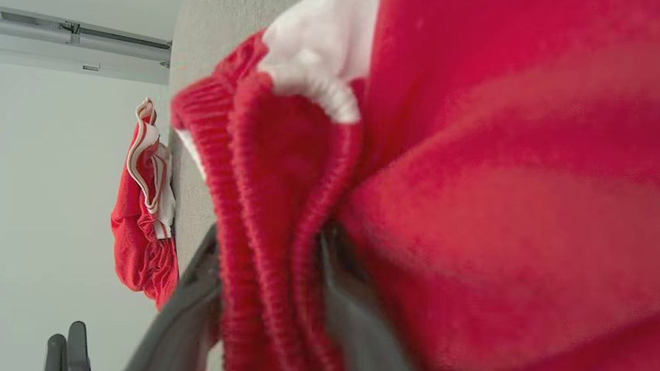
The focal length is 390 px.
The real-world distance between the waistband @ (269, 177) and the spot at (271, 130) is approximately 0.5 in.
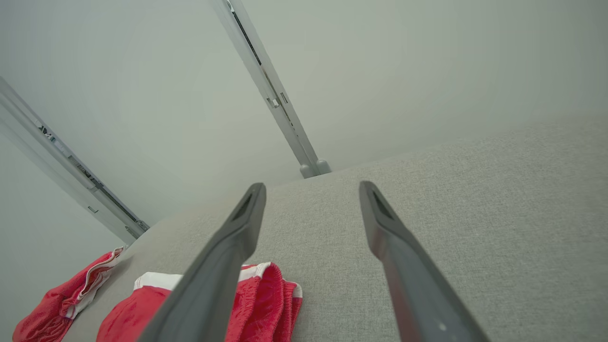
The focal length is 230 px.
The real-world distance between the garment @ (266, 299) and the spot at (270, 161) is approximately 26.6 in.
